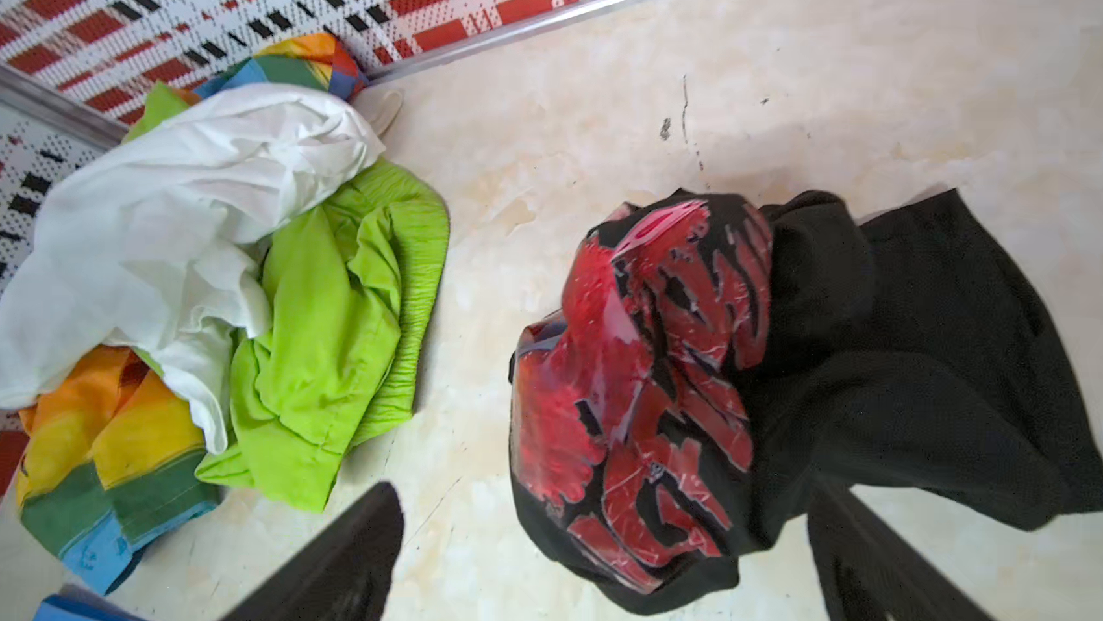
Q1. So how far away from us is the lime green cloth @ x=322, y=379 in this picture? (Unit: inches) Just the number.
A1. 12.3

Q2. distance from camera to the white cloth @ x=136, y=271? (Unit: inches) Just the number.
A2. 11.3

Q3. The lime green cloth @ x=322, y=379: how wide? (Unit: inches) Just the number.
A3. 4.4

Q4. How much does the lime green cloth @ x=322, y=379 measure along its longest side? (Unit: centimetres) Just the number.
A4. 27.7

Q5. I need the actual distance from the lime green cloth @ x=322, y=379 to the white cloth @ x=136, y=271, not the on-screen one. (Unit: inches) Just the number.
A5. 5.2

